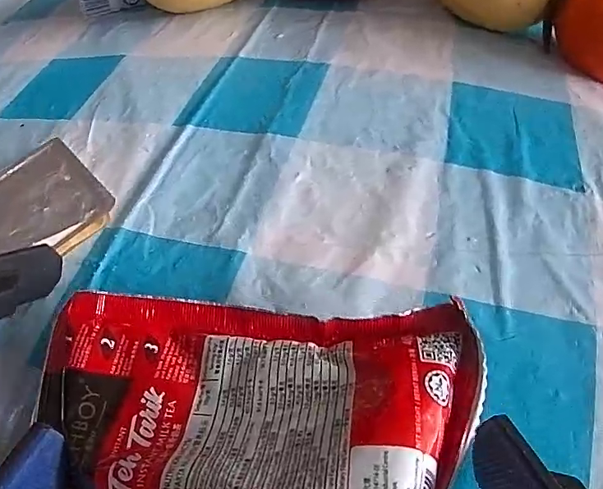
distance camera to point x=135, y=291 (mm)	150
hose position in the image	hose not found
point x=6, y=226 distance from viewpoint (mm)	161
pixel of the red Teh Tarik sachet	x=269, y=430
